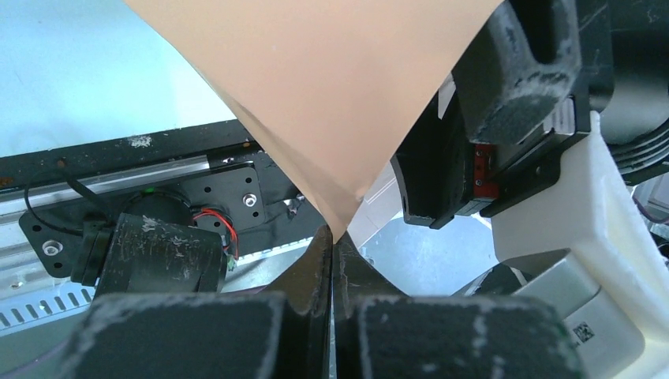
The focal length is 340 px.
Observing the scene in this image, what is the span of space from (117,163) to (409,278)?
0.407 meters

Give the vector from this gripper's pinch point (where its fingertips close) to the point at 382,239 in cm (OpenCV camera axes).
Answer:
(6.4, 4.8, 31.1)

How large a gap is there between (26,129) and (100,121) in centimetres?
5.0

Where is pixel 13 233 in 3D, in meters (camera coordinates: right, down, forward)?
(-0.279, 0.036, 0.291)

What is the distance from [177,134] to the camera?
31.8cm

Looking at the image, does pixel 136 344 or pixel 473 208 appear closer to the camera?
pixel 136 344

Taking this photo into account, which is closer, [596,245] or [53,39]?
[596,245]

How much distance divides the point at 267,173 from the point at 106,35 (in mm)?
177

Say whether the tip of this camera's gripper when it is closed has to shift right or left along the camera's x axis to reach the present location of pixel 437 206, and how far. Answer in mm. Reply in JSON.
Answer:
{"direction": "right", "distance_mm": 46}

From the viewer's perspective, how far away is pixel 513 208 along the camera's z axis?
104 mm

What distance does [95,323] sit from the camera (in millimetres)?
32

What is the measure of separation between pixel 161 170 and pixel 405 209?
25.7cm

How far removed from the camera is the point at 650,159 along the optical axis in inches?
4.34

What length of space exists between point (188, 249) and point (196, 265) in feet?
0.038

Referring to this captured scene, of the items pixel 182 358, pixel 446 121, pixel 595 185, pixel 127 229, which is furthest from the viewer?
pixel 127 229

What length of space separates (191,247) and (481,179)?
0.187 metres

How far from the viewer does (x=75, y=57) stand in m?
0.259

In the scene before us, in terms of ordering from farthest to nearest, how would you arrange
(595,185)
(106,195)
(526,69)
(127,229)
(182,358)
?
1. (106,195)
2. (127,229)
3. (595,185)
4. (526,69)
5. (182,358)

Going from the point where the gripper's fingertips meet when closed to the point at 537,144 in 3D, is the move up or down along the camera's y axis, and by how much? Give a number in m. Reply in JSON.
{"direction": "up", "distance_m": 0.029}

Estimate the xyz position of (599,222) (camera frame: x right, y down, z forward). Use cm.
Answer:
(5.4, 0.6, 6.9)

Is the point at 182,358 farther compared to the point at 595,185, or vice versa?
the point at 595,185

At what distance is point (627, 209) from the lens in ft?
0.230

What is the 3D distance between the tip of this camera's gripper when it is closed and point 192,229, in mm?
132

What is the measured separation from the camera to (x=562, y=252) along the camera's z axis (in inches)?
3.07

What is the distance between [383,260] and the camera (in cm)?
47.7

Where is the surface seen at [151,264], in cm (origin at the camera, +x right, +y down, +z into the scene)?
(-11.3, 4.5, 20.6)

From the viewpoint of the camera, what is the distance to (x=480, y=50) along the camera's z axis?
6.1 centimetres
